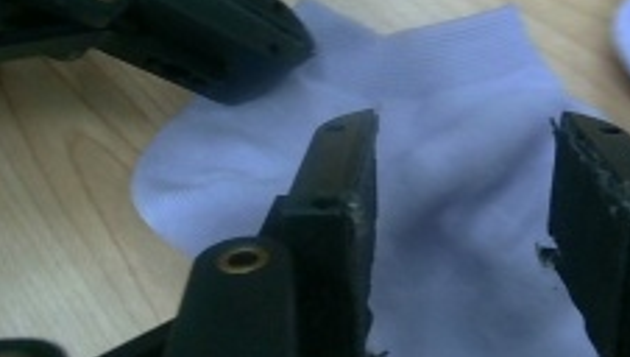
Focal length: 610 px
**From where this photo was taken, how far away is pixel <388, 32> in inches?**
6.3

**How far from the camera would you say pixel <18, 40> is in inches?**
4.3

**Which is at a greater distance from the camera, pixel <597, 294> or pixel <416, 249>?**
pixel <416, 249>

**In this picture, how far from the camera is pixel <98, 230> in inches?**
5.8

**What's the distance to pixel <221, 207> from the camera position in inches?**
5.3

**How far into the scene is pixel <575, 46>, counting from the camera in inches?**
6.1

